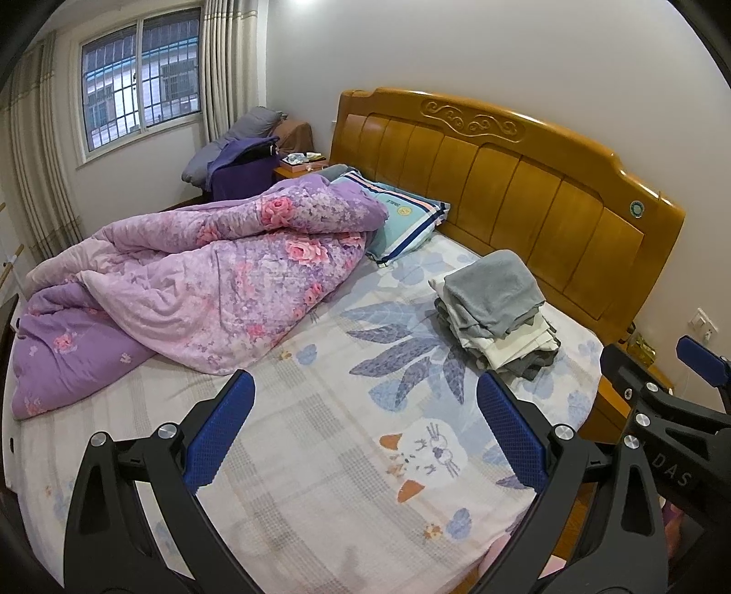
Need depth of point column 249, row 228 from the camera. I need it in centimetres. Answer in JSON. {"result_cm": 76.9}
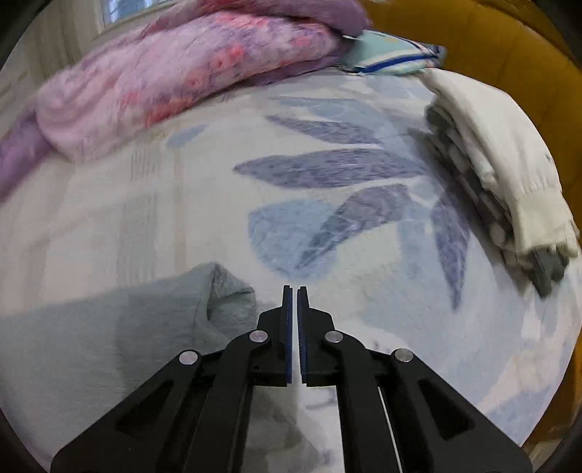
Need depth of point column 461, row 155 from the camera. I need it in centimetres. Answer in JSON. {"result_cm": 21.0}
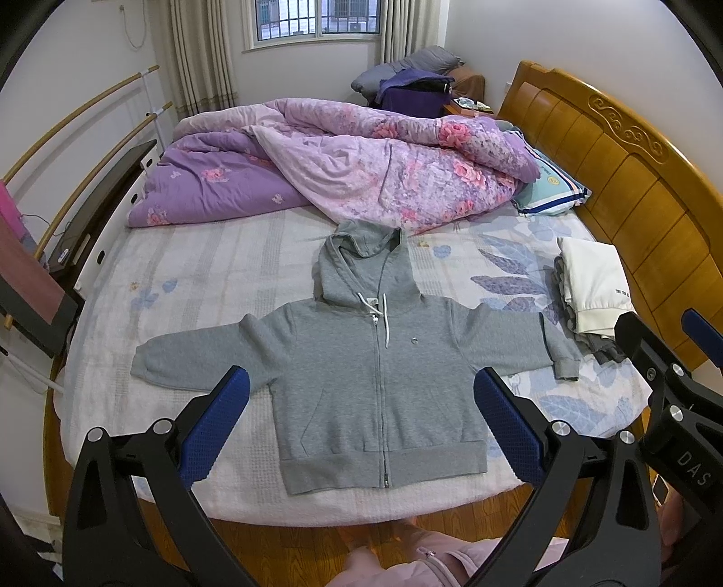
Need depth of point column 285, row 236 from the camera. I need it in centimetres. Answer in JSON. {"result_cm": 78.3}
